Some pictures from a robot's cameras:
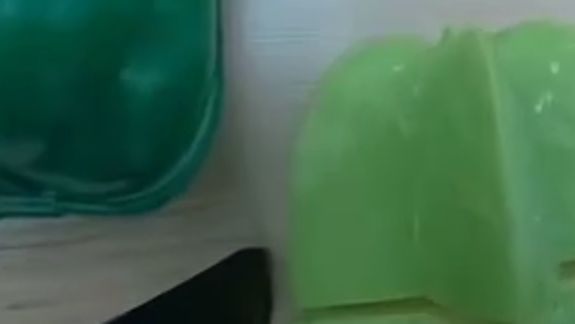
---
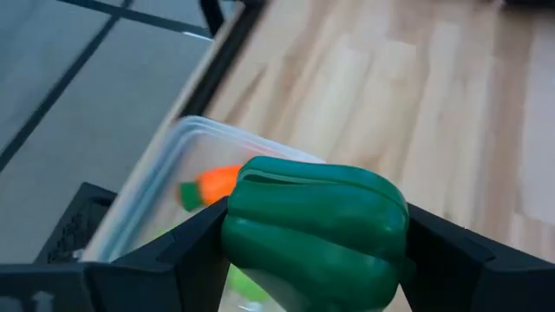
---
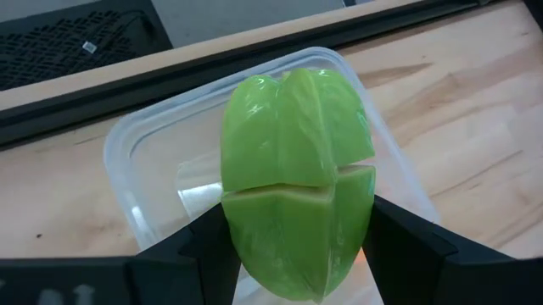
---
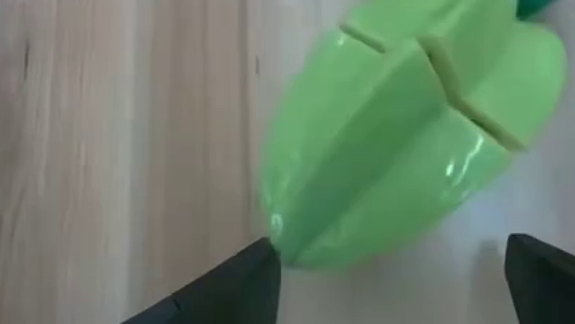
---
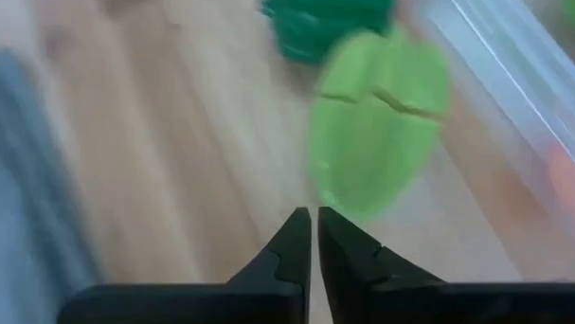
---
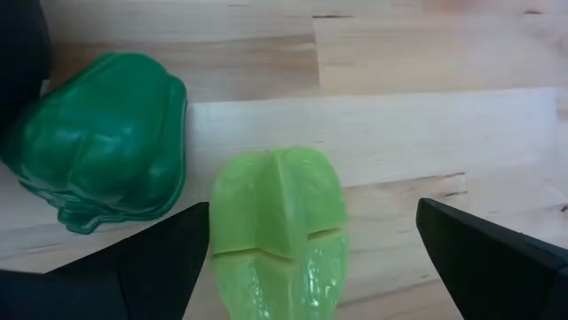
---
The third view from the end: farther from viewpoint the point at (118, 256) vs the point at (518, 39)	point at (118, 256)
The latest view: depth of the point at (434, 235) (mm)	94
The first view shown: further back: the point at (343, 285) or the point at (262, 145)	point at (262, 145)
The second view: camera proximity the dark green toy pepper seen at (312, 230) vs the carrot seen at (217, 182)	dark green toy pepper
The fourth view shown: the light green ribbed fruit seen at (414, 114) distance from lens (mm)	88
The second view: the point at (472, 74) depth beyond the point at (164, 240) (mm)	267
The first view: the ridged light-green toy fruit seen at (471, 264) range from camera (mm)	72
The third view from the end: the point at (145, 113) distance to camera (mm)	142
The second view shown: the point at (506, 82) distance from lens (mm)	327
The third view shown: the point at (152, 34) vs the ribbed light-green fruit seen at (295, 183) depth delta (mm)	441
